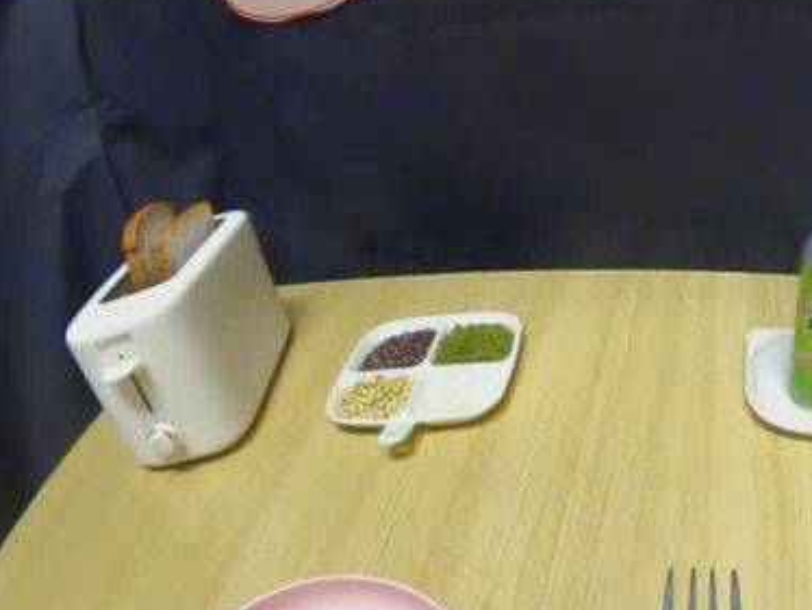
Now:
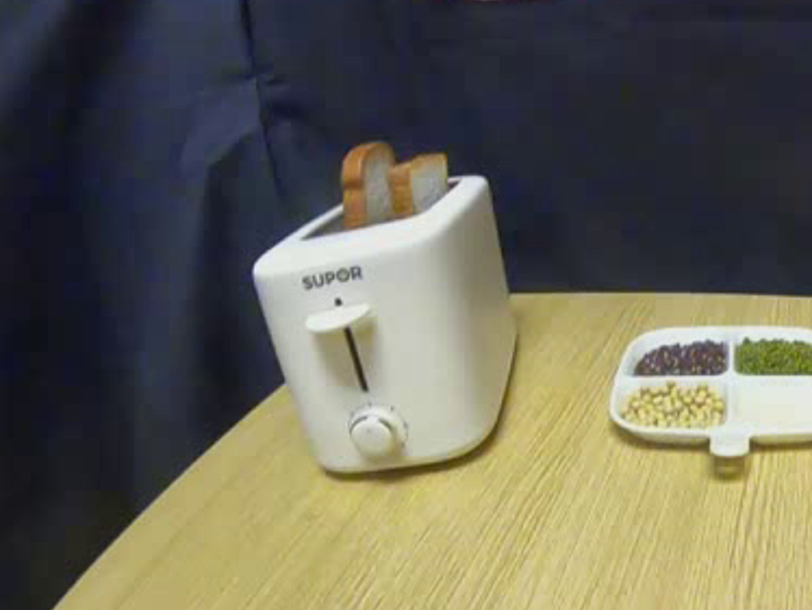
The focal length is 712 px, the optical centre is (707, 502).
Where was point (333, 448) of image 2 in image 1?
[141, 451]
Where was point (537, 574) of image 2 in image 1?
[258, 540]
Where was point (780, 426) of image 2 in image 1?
[445, 411]
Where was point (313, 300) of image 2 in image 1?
[104, 357]
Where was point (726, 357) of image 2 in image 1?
[431, 346]
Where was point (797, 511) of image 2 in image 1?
[439, 482]
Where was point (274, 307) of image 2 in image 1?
[82, 361]
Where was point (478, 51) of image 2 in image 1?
[272, 65]
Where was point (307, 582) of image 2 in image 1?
[127, 553]
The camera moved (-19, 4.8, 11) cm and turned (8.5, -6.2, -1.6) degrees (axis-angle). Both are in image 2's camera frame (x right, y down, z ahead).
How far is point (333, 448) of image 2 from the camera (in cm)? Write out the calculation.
Same point in image 1: (141, 451)
Lens distortion: too large to triangulate
Depth by eye ≈ 40.4 cm
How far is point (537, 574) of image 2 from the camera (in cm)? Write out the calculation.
Same point in image 1: (258, 540)
Lens distortion: too large to triangulate
Depth by eye ≈ 35.3 cm
